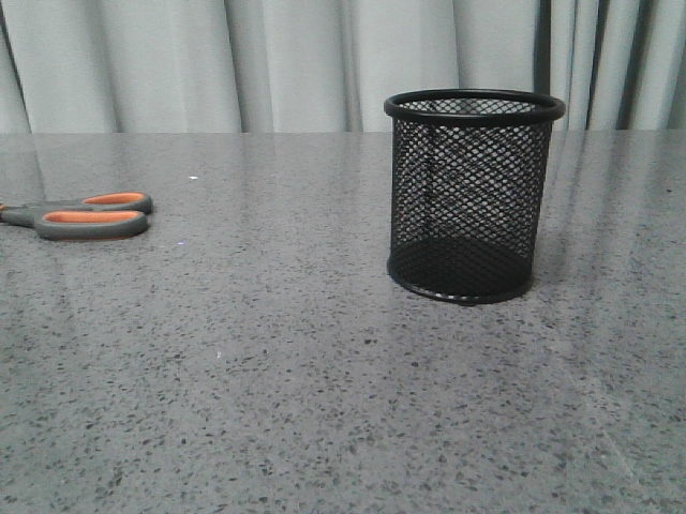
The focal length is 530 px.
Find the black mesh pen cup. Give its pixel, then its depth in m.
(468, 189), 0.249 m
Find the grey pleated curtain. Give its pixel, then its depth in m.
(66, 65), 0.637 m
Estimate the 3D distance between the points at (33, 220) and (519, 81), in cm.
57.9
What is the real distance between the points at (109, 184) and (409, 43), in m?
0.42
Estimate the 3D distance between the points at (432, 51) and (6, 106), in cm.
52.8
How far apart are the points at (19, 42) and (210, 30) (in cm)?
22.9
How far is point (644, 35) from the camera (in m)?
0.70
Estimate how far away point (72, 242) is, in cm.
34.7
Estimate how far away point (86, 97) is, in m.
0.65
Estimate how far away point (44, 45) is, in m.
0.63
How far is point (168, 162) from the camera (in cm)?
72.6
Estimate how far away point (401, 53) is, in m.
0.64
